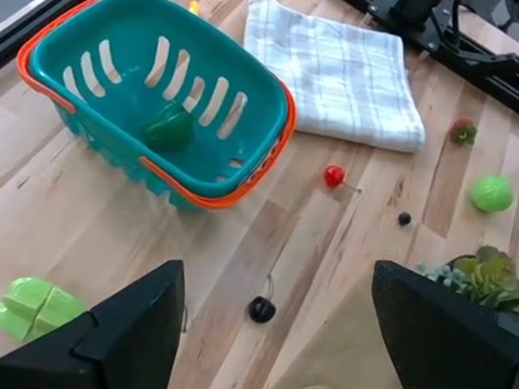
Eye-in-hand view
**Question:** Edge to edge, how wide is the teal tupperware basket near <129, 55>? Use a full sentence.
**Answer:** The width of the teal tupperware basket near <129, 55> is 0.17 m.

